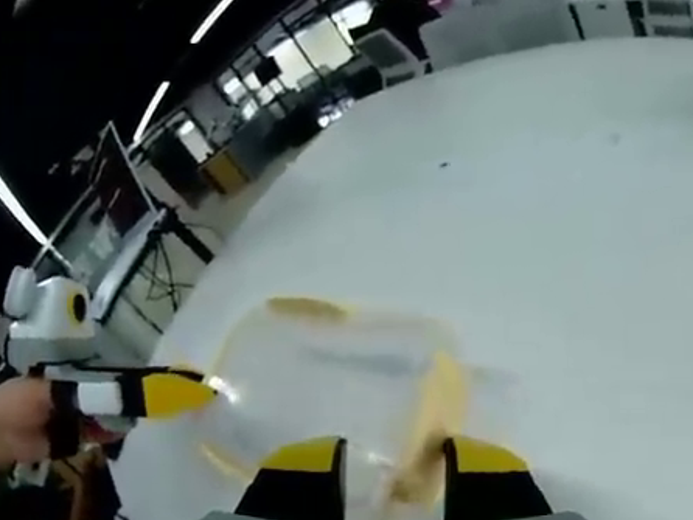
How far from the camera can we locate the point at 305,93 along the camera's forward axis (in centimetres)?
470.2

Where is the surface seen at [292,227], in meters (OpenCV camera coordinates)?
(-0.084, -0.052, 0.511)

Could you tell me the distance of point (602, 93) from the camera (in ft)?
1.052

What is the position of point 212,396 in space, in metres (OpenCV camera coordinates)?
(-0.086, 0.082, 0.181)

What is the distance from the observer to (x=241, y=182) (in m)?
4.799

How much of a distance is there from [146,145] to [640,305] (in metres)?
6.079

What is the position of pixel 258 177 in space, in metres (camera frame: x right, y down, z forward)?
(-1.291, -1.210, 4.608)

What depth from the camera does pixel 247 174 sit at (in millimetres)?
4741

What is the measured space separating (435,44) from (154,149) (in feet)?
17.467

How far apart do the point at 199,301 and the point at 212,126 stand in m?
5.287

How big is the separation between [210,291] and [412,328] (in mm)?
425

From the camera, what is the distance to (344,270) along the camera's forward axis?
34.5cm

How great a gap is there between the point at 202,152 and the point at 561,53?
5.447m

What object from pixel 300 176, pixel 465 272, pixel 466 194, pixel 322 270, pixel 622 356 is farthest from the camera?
pixel 300 176

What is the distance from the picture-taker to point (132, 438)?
39.2 cm

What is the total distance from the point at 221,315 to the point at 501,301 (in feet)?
1.249

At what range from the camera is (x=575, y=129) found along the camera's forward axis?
0.972 ft

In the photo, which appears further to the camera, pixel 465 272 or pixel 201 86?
pixel 201 86

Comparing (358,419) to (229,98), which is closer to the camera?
(358,419)

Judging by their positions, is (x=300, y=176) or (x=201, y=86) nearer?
(x=300, y=176)

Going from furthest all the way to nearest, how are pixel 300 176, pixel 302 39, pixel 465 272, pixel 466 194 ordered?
1. pixel 302 39
2. pixel 300 176
3. pixel 466 194
4. pixel 465 272

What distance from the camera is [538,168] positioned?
0.935 feet

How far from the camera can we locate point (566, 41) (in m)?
0.576
